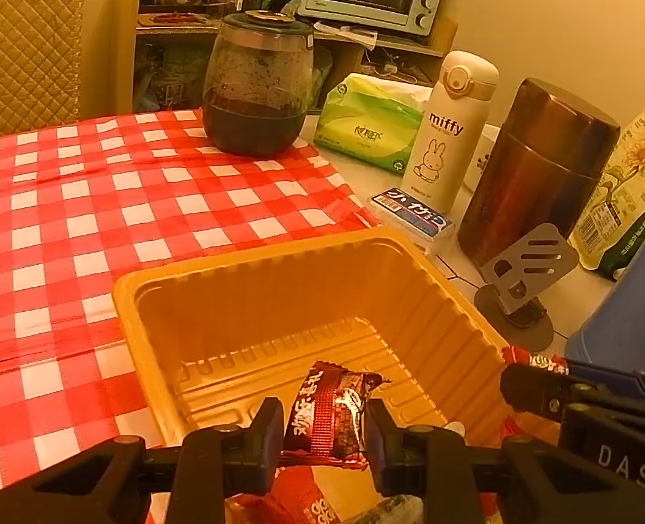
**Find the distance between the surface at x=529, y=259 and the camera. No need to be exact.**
about 371 millimeters

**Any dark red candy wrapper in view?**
yes

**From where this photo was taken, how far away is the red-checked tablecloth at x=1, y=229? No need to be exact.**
about 347 millimeters

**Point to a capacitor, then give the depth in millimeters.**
no capacitor visible

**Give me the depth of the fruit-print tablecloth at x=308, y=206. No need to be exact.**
no fruit-print tablecloth in view

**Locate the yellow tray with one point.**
x=239, y=272

